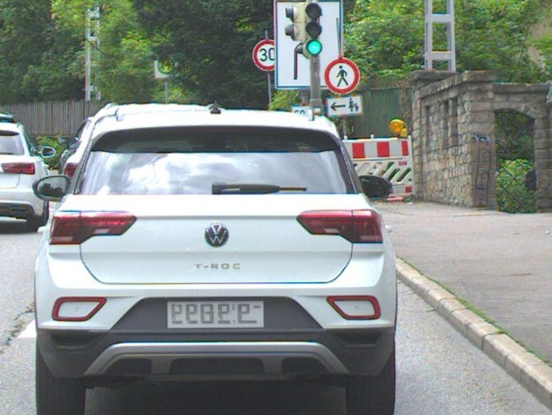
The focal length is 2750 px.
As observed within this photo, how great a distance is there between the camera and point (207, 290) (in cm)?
1241

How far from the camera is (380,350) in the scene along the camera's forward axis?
41.1 ft

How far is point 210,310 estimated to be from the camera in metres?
12.4

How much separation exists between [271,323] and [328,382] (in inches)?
14.8

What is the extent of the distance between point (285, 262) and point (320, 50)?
3689 centimetres

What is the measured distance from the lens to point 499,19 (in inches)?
2003

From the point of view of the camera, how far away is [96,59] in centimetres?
7851

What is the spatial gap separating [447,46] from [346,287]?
1479 inches

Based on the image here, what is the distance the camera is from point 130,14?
68701mm

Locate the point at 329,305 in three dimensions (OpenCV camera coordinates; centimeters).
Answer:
(24, 44, 1237)

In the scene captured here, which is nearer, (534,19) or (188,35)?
(534,19)

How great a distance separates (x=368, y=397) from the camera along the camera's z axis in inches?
515

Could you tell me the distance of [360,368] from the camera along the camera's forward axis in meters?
12.5

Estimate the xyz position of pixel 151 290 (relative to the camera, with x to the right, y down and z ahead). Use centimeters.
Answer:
(-56, 37, 1243)

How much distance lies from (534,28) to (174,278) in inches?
1528

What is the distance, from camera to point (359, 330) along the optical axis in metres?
12.4

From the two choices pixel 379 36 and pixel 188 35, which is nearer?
pixel 379 36

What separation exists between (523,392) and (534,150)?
3348 centimetres

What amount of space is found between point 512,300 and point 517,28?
1141 inches

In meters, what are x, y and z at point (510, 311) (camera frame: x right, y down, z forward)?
(1.71, 0.75, 19.94)
